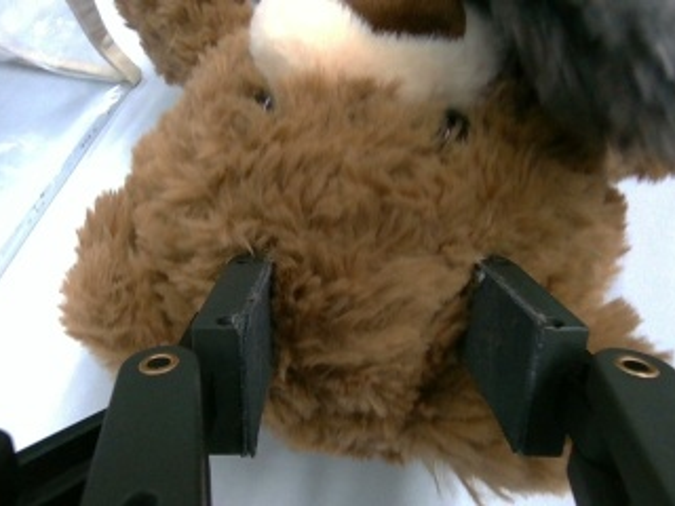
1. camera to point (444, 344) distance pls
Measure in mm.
Looks like 94 millimetres.
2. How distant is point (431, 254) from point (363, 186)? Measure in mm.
That's roughly 19 millimetres.
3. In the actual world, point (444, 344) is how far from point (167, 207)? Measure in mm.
Close to 66 millimetres.
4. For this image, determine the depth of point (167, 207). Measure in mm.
I'd estimate 99 millimetres.
